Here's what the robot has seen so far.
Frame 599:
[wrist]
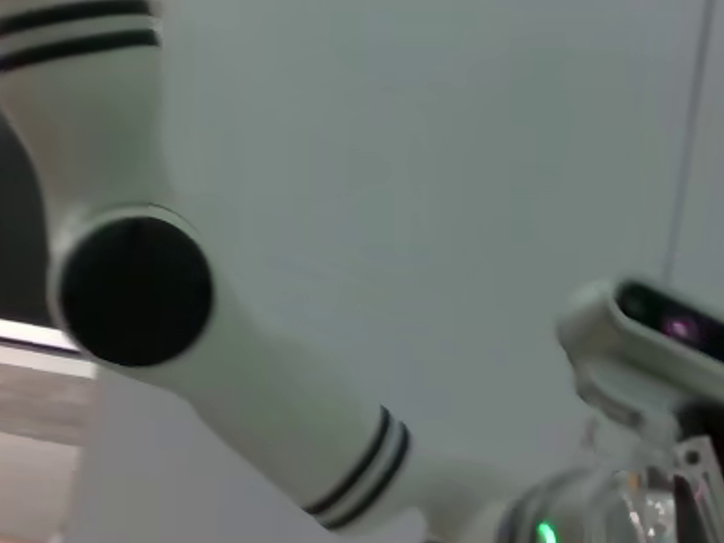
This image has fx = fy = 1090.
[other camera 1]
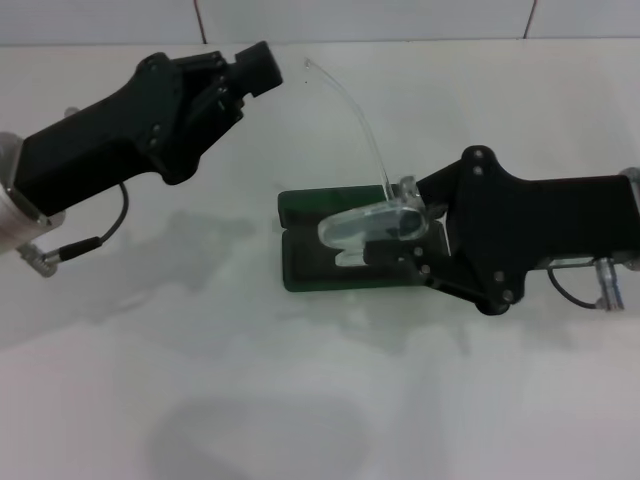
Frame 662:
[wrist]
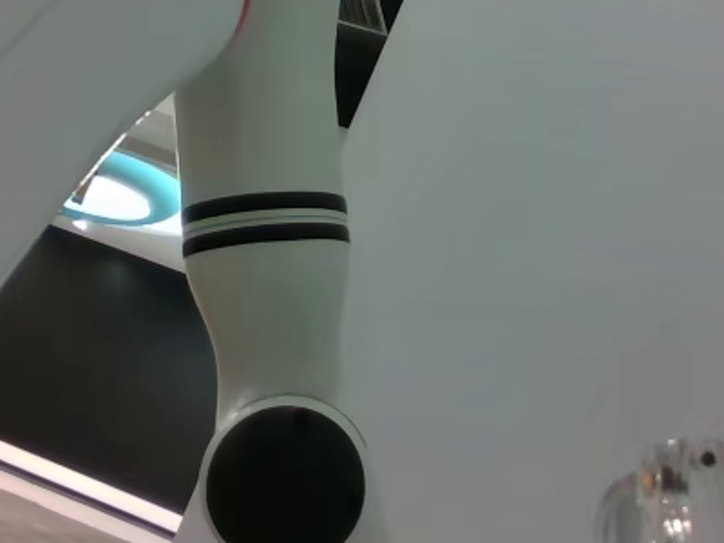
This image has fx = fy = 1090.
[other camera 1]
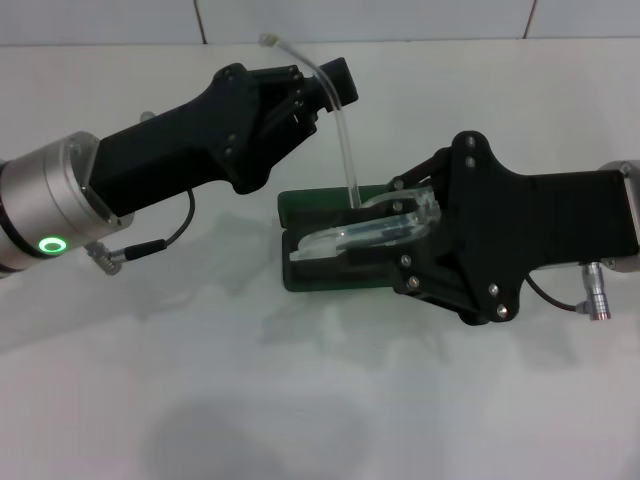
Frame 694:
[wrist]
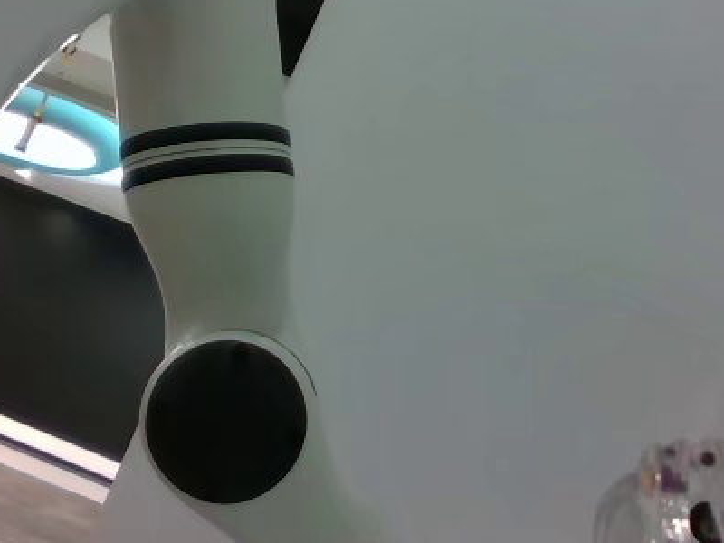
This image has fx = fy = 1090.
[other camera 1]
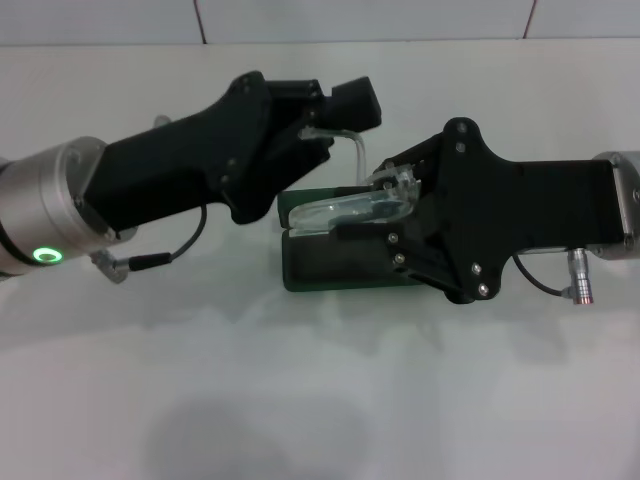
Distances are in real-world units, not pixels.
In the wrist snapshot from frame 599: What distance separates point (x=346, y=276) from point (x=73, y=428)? approximately 2.581 m
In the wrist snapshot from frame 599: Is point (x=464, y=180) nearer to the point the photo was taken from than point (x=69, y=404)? yes
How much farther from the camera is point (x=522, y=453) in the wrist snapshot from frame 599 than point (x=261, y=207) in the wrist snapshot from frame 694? 0.317 m
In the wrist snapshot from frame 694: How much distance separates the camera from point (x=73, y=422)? approximately 3.373 m
